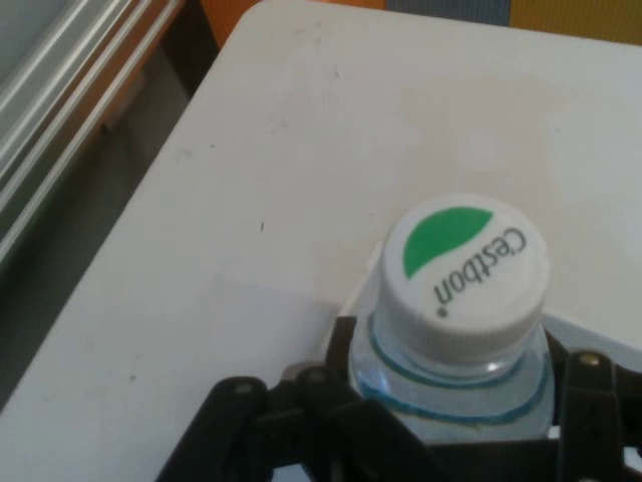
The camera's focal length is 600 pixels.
What's the camera depth reading for pixel (130, 227)? I need it in centimetres. Format: JSON -> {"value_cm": 37.7}
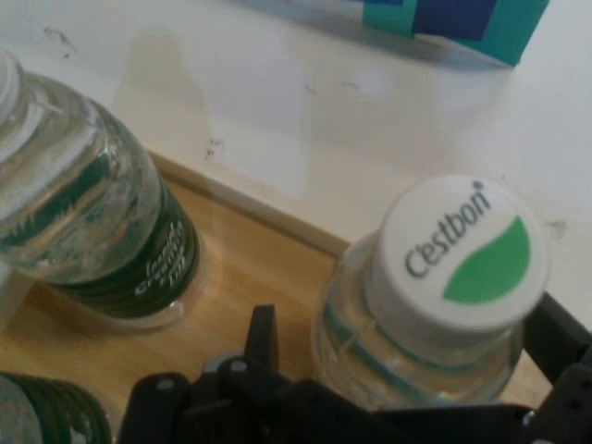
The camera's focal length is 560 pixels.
What's the camera depth reading for pixel (258, 233)? I need it in centimetres. Format: JSON -> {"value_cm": 31.1}
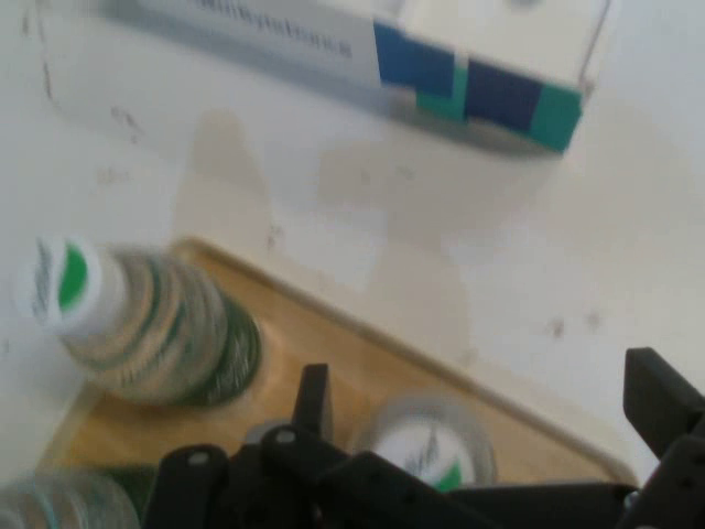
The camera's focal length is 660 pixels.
What's the camera depth reading for pixel (11, 488)? I need it in centimetres. Format: JSON -> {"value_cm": 25.9}
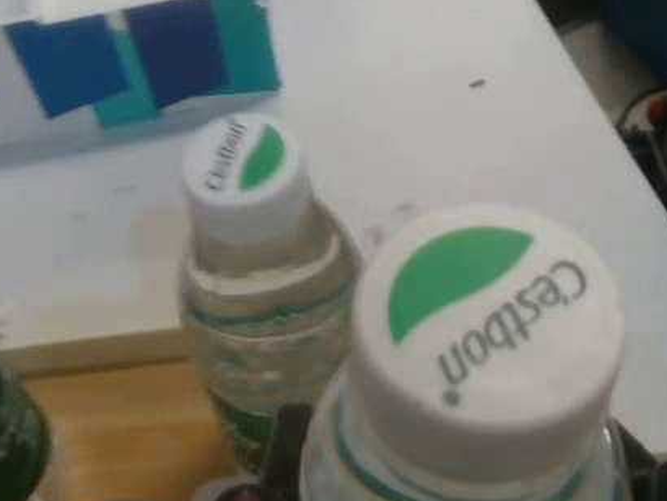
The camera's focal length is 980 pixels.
What's the camera depth reading for pixel (4, 244)? I need it in centimetres. Format: JSON -> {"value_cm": 47.4}
